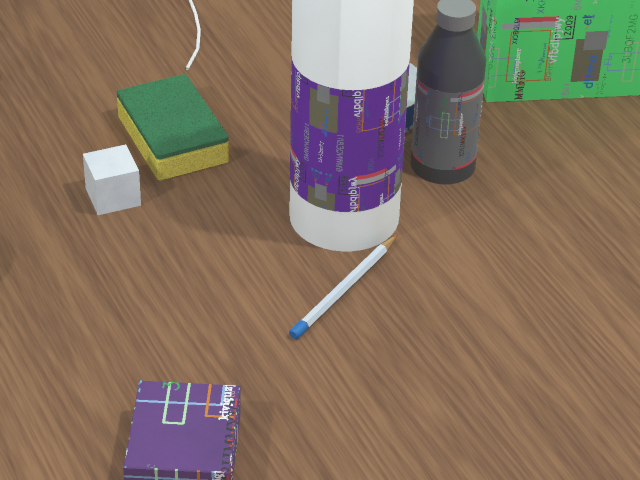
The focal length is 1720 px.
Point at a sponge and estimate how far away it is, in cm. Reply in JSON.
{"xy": [172, 127], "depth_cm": 141.5}
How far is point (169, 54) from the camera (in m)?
1.544
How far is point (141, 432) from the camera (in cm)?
115.5
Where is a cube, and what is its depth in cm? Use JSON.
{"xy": [112, 179], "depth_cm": 135.4}
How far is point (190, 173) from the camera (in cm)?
141.5
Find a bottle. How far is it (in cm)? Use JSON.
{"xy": [448, 97], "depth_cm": 135.4}
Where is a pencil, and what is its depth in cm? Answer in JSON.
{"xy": [340, 289], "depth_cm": 129.9}
